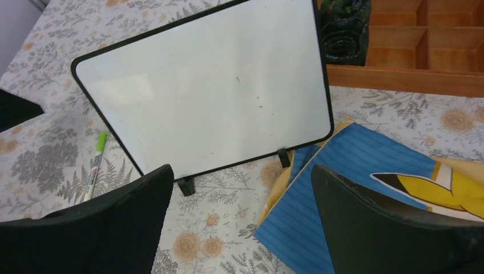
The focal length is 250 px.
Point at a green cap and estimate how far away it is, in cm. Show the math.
Location: (100, 140)
Endpoints: (99, 151), (103, 131)
Apparent size = √((103 - 99)² + (151 - 131)²) = 20 px
Actual size ≈ 4.0 cm
Distance from the camera = focal length × actual size / apparent size = 250 × 4.0 / 20 = 50.0 cm
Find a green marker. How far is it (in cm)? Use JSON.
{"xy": [93, 179], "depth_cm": 44.2}
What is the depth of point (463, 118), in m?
0.358
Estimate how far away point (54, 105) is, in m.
0.549
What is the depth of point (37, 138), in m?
0.520
